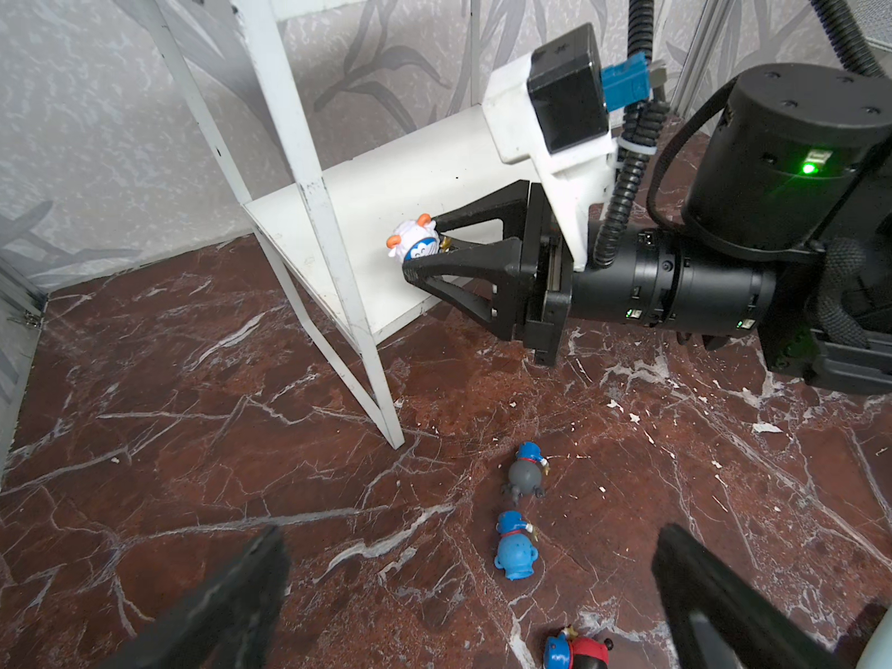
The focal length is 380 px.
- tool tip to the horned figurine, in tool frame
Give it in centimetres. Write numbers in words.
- Three centimetres to the left; three centimetres up; seventeen centimetres forward
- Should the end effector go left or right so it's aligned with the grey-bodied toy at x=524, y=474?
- Right
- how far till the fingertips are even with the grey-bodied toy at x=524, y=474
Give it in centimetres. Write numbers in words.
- Nineteen centimetres
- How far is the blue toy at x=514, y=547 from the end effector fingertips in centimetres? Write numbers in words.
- Twenty-four centimetres
